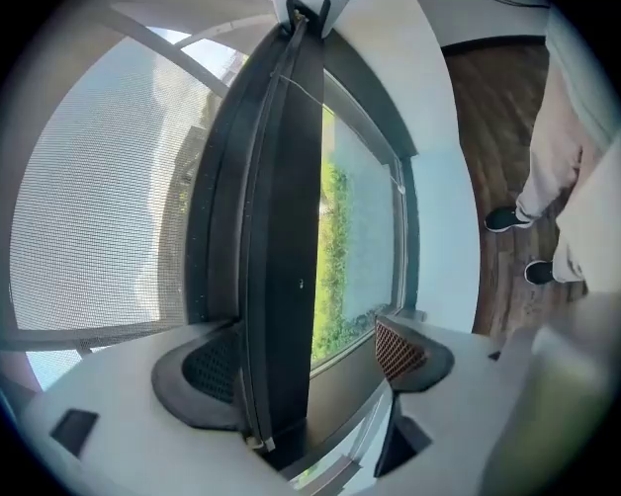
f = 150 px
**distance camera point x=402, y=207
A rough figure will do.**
74 centimeters.

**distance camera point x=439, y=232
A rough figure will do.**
62 centimeters.

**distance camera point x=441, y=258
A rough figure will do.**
60 centimeters.

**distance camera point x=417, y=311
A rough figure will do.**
63 centimeters.

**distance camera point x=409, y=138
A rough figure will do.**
58 centimeters.

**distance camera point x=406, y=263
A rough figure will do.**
72 centimeters.

